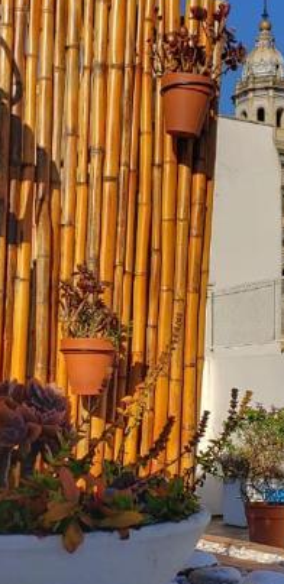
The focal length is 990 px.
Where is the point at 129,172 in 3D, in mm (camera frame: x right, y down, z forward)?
(-48, -479, 4070)

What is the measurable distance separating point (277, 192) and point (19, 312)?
395 inches

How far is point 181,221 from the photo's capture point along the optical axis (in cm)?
417

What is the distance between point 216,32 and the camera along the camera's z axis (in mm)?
4227

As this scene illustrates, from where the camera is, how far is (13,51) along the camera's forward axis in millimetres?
3862

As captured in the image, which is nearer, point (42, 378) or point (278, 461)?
point (42, 378)

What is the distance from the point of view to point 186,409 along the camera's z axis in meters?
4.13

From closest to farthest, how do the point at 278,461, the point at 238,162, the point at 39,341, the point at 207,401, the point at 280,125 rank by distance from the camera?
1. the point at 39,341
2. the point at 278,461
3. the point at 207,401
4. the point at 238,162
5. the point at 280,125

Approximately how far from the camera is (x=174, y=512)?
2.29 m

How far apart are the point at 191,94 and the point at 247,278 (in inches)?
352

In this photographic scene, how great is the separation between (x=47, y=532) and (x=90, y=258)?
200 centimetres

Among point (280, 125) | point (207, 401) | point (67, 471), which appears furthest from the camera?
point (280, 125)

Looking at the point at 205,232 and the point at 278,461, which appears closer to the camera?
the point at 205,232

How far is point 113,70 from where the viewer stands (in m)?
4.06

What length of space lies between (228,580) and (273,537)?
3211 mm

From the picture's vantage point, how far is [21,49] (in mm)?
3889

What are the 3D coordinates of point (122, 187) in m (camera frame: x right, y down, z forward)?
(-0.08, -0.42, 4.04)

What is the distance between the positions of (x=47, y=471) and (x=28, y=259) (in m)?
1.64

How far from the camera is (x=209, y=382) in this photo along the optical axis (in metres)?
10.4

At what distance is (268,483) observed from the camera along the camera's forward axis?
7.09 m

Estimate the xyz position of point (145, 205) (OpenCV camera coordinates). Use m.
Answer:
(0.02, -0.35, 4.10)

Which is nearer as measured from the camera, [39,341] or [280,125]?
[39,341]

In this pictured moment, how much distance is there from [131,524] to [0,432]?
0.41 meters
